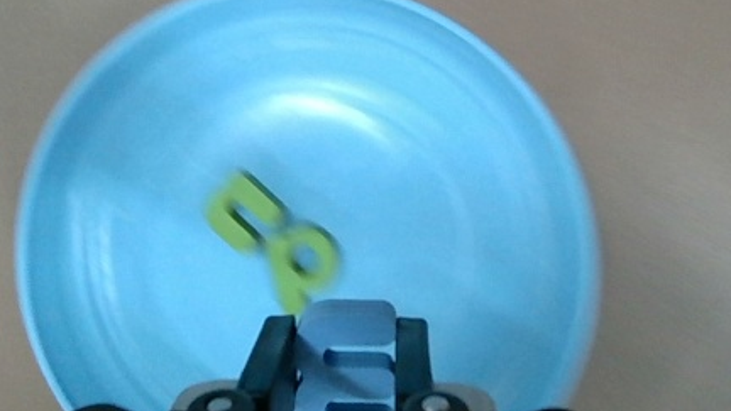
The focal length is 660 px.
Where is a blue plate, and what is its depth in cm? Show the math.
Location: (283, 142)
Endpoints: (20, 201), (587, 198)
Apparent size = √((587 − 20)² + (201 − 198)²) = 567 px
Real size ≈ 19.4 cm
Distance = focal length × real size / apparent size = 660 × 19.4 / 567 = 22.6 cm
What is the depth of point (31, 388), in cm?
25.8
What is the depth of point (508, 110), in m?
0.23
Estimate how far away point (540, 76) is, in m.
0.24
